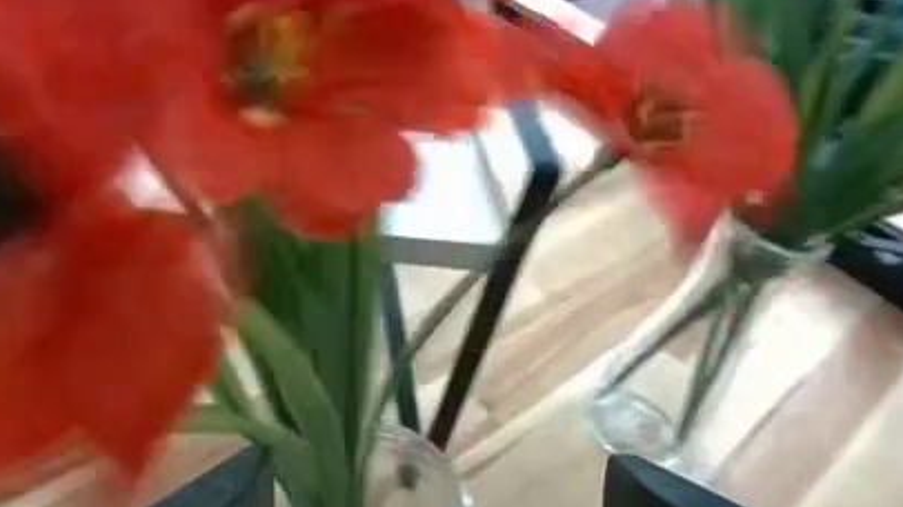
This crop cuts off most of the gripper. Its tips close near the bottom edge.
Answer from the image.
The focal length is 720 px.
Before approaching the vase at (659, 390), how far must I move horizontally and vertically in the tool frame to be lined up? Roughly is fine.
Move 0.15 m to the right and 0.11 m down.

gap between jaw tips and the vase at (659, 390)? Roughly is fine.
About 0.35 m straight-line.

